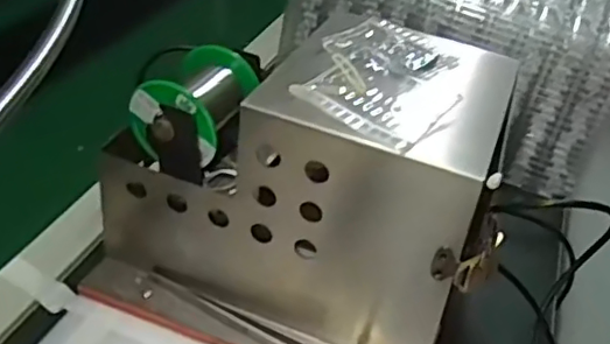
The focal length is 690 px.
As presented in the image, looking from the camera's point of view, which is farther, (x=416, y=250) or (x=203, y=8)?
(x=203, y=8)

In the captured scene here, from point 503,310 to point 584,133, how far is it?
0.22m

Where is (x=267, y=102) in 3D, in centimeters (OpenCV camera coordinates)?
(-2.1, -4.0, 39.5)

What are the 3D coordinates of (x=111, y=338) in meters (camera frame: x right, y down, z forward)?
(-0.128, 0.110, 0.472)

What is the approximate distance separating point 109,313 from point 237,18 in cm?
133.1

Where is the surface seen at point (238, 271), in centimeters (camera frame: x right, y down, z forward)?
(-4.4, 6.6, 46.8)

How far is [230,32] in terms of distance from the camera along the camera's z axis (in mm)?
1683

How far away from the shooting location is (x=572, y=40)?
0.57m

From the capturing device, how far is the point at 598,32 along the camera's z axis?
1.878ft

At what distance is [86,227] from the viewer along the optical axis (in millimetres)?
547

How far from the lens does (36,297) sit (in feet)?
1.62

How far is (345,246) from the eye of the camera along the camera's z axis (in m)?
0.59

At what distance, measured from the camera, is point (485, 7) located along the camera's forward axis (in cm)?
59.8

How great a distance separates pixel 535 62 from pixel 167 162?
0.33m

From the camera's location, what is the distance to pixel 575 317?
146.0 cm

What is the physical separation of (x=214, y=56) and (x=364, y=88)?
140 millimetres

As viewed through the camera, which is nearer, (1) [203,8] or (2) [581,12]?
(2) [581,12]

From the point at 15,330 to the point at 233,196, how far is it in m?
0.18

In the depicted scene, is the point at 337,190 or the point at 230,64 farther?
the point at 337,190

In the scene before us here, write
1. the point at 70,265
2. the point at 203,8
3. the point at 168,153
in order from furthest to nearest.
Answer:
the point at 203,8 → the point at 70,265 → the point at 168,153

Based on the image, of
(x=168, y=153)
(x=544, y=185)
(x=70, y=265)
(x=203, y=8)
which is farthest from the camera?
(x=203, y=8)

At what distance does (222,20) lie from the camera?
1667 millimetres

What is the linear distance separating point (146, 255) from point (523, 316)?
27.0 cm
